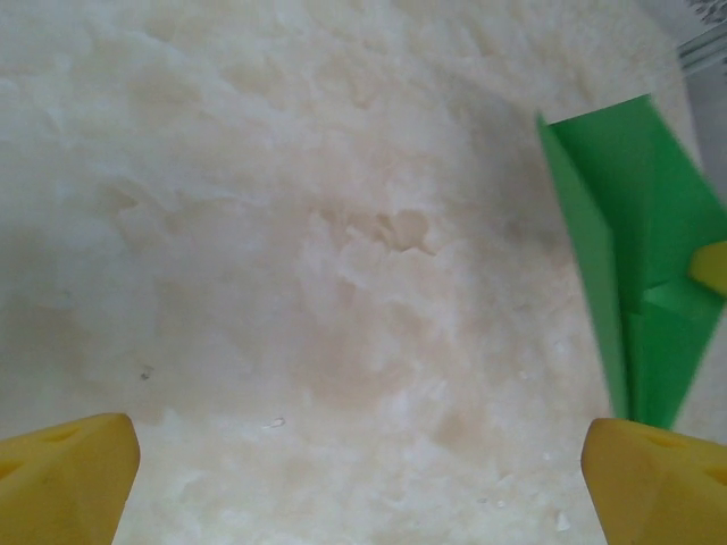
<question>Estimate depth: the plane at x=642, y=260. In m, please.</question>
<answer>0.212 m</answer>
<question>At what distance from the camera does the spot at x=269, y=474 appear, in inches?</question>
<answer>7.2 in</answer>
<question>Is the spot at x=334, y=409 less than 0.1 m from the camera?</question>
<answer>no</answer>
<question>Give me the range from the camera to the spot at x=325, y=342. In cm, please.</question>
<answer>21.2 cm</answer>
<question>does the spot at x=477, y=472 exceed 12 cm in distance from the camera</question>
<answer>yes</answer>
